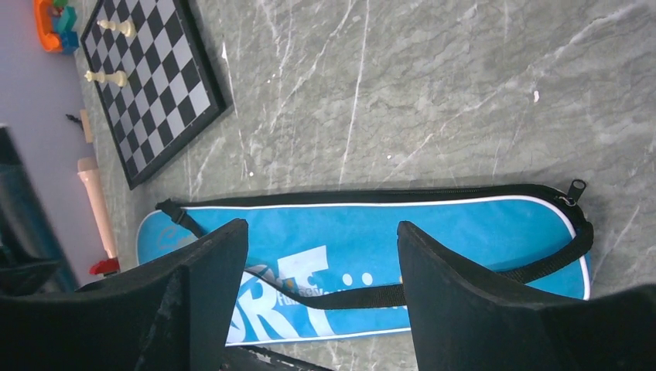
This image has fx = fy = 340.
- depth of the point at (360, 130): 33.7 cm
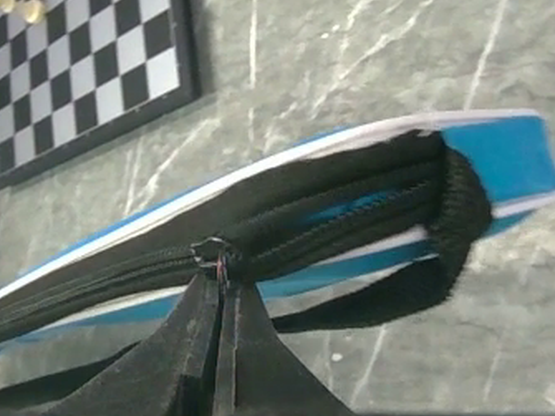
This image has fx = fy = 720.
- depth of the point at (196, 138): 59.8 cm
